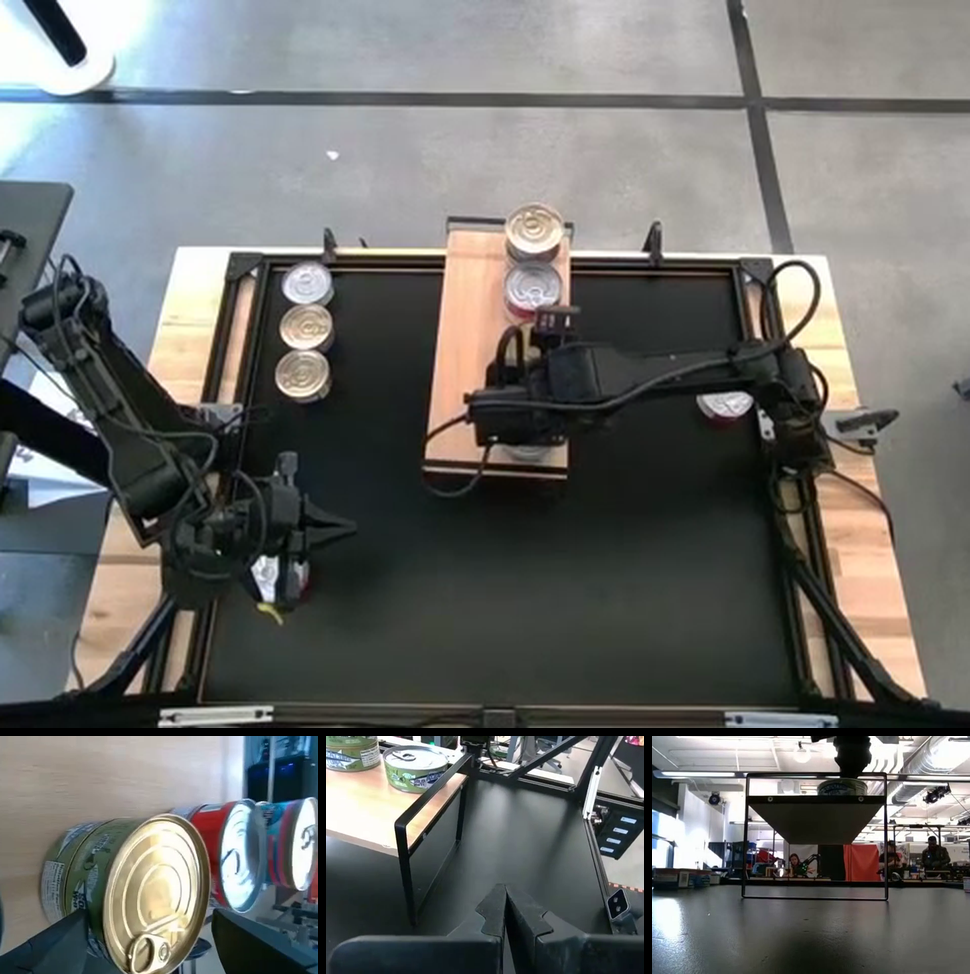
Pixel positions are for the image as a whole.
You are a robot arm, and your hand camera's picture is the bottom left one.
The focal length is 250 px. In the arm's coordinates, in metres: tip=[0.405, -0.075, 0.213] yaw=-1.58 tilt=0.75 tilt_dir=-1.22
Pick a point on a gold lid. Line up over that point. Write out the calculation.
Gold lid: pixel (160, 894)
Where the gripper would land: (133, 911)
Offset right in the picture ≈ 0.020 m
Offset up in the picture ≈ 0.005 m
Picture right, in the arm's axes = (cos(yaw), sin(yaw)) = (cos(-1.58), sin(-1.58)) = (-0.009, -1.000)
Picture up, in the arm's axes = (-sin(yaw), cos(yaw)) = (1.000, -0.009)
Move = offset right × picture right + offset up × picture up = 0.020 × (-0.009, -1.000) + 0.005 × (1.000, -0.009) = (0.005, -0.020) m
Target = tip + move = (0.405, -0.075) + (0.005, -0.020) = (0.410, -0.095) m
Distance to move = √(0.005² + (-0.020)²) = 0.021 m
Lined up before the move (within 0.02 m)? 0.021 ≥ 0.02, so no
